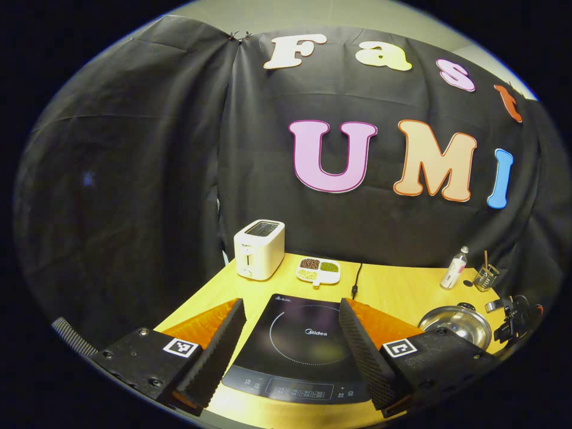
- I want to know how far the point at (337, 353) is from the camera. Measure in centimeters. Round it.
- 26 cm from the camera.
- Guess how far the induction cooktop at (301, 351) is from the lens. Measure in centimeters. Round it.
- The induction cooktop at (301, 351) sits about 27 cm away.
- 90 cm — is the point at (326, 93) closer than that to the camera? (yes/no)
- Yes.
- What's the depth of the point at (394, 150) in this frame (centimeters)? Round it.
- That's 59 cm.
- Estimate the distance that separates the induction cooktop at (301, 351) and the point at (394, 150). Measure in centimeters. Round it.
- Somewhere around 76 cm.
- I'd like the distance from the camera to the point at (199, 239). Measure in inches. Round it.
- The point at (199, 239) sits about 33 in away.
